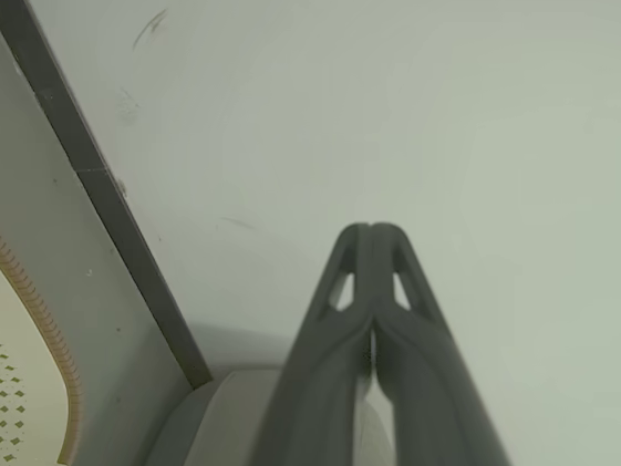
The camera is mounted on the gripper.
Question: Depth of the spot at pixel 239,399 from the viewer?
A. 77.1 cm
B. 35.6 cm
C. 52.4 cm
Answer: A.

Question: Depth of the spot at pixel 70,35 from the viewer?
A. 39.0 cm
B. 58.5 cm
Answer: B.

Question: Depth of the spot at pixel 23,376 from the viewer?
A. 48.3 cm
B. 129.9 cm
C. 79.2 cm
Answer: A.

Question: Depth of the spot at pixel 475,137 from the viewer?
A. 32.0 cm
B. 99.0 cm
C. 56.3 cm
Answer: C.

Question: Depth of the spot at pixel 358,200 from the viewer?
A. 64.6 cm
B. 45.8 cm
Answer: A.

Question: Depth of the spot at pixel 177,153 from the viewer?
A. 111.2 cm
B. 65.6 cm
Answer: B.

